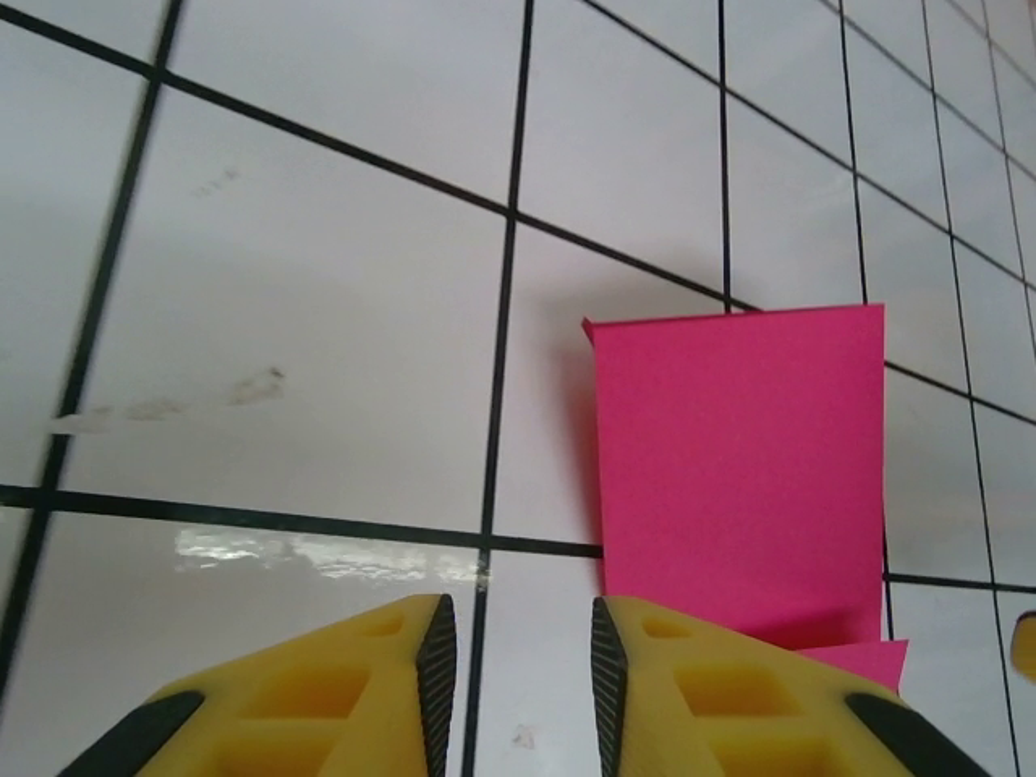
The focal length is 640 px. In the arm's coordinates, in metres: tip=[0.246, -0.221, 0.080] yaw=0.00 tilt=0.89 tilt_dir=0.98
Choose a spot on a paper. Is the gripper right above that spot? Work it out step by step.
Paper: at (738, 421)
Spot straight below the gripper: (352, 596)
Error right in the image ≈ 0.102 m
Error up in the image ≈ 0.048 m
Image right, in the arm's axes = (cos(yaw), sin(yaw)) = (cos(0.00), sin(0.00)) = (1.000, 0.000)
Image up, in the arm's axes = (-sin(yaw), cos(yaw)) = (0.000, 1.000)
Move = error right × image right + error up × image up = 0.102 × (1.000, 0.000) + 0.048 × (0.000, 1.000) = (0.102, 0.048) m
Target = tip + move = (0.246, -0.221) + (0.102, 0.048) = (0.348, -0.173) m
Length of the move = √(0.102² + 0.048²) = 0.113 m
Lined up (within 0.02 m)? 0.113 ≥ 0.02, so no
